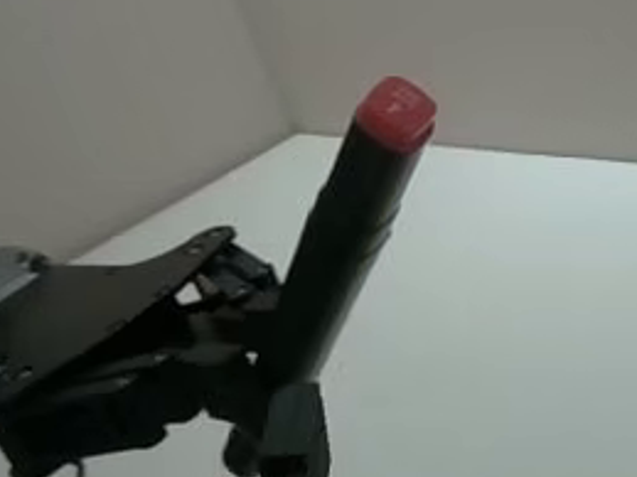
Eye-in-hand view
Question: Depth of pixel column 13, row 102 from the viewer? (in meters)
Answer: ~0.832 m.

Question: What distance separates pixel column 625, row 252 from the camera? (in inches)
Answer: ~22.1 in.

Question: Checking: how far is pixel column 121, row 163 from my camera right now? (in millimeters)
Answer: ~896 mm.

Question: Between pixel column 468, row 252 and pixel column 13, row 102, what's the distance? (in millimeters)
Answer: ~409 mm.

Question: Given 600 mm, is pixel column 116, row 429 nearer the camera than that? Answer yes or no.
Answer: Yes.

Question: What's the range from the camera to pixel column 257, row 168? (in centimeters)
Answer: ~92.3 cm.

